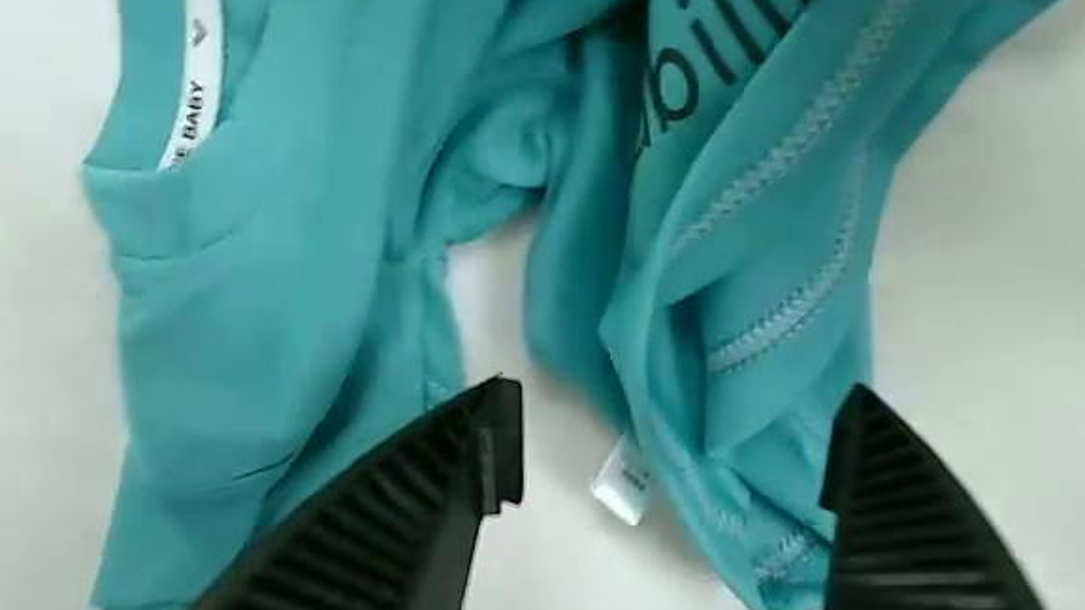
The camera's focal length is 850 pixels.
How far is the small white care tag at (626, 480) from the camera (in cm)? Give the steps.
True size ≈ 1.4 cm
Edge pixels: (603, 467), (653, 497)
Size in the image = √((653 - 603)² + (497 - 467)²) = 58 px
Depth = focal length · true size / size in the image = 850 · 1.4 / 58 = 20.5 cm
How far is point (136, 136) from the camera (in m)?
0.203
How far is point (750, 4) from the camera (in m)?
0.139
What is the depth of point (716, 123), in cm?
14.6
